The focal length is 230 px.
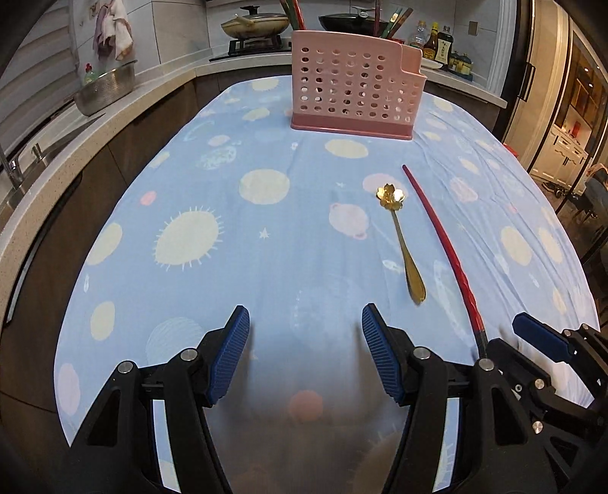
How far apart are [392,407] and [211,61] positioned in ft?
3.482

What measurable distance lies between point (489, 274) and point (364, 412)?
158 millimetres

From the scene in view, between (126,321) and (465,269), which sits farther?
(465,269)

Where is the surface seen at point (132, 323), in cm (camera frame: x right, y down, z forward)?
(-12.6, 5.7, 13.0)

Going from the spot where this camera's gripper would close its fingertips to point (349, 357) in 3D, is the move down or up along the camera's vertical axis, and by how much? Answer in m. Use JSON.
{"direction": "down", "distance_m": 0.031}

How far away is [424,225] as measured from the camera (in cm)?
19.2

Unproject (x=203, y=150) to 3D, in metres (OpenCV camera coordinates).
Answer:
(-0.132, -0.125, 0.267)

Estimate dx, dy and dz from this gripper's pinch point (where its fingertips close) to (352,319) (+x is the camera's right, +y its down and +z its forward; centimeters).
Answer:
(3.1, 1.1, 1.1)

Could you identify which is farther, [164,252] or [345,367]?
[164,252]

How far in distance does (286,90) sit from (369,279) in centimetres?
45.8

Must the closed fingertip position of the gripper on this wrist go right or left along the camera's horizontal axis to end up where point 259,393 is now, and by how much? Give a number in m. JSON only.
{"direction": "left", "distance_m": 0.025}

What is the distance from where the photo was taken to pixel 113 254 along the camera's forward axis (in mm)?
167

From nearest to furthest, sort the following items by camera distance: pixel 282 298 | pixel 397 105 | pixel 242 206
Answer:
pixel 282 298, pixel 242 206, pixel 397 105

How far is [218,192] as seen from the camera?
0.214 meters

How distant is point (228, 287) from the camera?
0.153m

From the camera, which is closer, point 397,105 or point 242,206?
point 242,206

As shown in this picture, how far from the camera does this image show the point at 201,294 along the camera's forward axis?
5.86 inches

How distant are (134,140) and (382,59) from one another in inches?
21.20

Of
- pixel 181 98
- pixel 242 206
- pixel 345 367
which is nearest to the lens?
pixel 345 367

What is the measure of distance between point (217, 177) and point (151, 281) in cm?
12.9

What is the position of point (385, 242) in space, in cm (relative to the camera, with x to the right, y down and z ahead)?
(6.5, -0.3, 17.9)

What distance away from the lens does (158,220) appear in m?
0.192

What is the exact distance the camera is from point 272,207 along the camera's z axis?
7.87 inches

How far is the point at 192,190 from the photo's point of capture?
216mm

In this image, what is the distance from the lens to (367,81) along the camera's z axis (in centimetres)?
23.4

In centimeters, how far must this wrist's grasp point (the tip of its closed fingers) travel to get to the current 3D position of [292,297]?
2.1

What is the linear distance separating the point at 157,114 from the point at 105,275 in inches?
21.55
